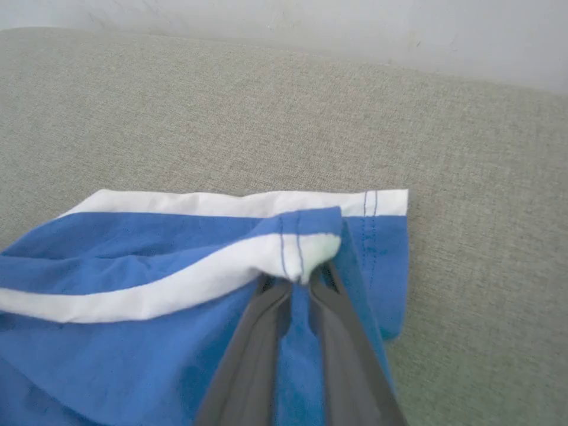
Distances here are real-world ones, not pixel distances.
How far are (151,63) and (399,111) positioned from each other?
0.766ft

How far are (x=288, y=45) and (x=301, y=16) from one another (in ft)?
0.155

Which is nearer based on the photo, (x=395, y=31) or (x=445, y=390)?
(x=445, y=390)

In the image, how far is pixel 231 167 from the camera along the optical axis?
186 mm

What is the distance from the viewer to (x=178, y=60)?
274 millimetres

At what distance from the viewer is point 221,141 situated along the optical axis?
0.200 m

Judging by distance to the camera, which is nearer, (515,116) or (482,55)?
(515,116)

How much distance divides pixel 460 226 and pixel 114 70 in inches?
12.88

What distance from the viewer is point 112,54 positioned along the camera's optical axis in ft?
1.044

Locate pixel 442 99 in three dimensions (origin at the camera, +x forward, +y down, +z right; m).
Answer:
(0.173, -0.068, 0.095)

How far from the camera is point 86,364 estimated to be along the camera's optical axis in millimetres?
124

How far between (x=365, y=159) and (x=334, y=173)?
0.019 m

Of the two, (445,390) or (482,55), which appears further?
(482,55)

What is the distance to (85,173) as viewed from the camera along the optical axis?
0.223 metres

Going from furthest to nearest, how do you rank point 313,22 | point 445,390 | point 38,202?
point 313,22
point 38,202
point 445,390

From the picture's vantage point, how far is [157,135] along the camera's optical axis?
0.729ft

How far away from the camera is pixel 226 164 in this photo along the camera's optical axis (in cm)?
18.8

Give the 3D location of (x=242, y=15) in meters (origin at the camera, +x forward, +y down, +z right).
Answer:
(0.377, -0.243, -0.050)

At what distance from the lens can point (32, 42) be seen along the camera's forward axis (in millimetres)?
417

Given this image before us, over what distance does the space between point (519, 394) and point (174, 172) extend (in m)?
0.210

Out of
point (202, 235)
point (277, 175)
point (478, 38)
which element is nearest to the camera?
point (202, 235)

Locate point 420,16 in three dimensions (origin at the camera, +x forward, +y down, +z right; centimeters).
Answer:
(27.3, -18.4, 12.8)

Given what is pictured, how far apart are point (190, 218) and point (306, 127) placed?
91 mm
